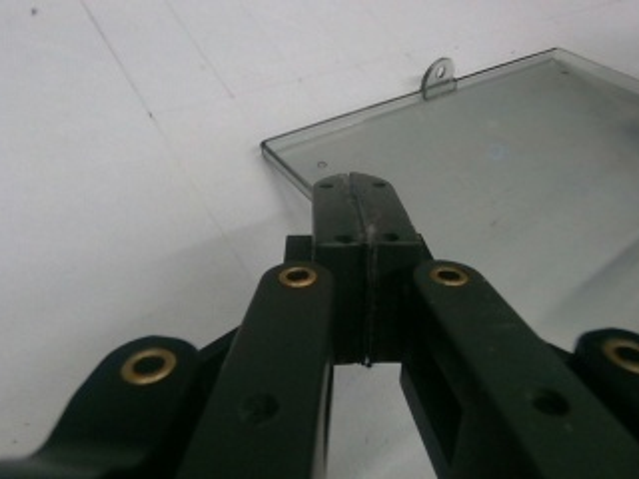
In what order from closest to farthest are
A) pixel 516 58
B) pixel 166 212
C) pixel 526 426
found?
pixel 526 426 < pixel 166 212 < pixel 516 58

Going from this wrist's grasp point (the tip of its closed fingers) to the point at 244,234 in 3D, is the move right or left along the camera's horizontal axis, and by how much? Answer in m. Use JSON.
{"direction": "left", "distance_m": 0.029}

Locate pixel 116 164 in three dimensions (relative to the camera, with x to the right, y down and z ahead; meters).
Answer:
(-0.063, -0.023, 0.136)

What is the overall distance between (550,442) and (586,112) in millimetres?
232

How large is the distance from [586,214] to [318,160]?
11.4cm

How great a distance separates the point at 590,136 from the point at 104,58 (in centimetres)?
21.4

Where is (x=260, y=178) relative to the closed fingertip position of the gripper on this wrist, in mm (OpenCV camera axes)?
(-26, -16, 39)

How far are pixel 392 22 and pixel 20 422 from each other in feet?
0.701

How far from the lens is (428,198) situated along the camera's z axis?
16.0 centimetres

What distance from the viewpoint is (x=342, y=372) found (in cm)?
12.0

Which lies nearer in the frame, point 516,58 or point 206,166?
point 206,166

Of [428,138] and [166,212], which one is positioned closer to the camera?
[166,212]

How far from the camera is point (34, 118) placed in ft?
0.450

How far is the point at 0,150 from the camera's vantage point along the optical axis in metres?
0.129

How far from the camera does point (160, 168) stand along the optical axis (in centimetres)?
13.9

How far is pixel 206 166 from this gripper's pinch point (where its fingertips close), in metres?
0.060

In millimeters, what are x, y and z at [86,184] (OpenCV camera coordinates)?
(-69, -16, 130)

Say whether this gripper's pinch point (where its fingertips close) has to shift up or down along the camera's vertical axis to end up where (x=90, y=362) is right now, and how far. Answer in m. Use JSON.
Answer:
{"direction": "down", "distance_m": 0.035}

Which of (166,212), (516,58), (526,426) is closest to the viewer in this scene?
(526,426)

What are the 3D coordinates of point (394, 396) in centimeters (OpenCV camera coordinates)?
(2.1, 4.4, 12.0)

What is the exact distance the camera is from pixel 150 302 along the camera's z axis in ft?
0.385

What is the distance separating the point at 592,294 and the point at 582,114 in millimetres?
106

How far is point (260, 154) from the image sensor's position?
0.152 meters

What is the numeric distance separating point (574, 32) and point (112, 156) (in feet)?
0.874

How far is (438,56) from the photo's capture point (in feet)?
0.684

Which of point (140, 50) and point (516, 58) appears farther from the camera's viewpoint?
point (516, 58)

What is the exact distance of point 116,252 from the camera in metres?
0.122
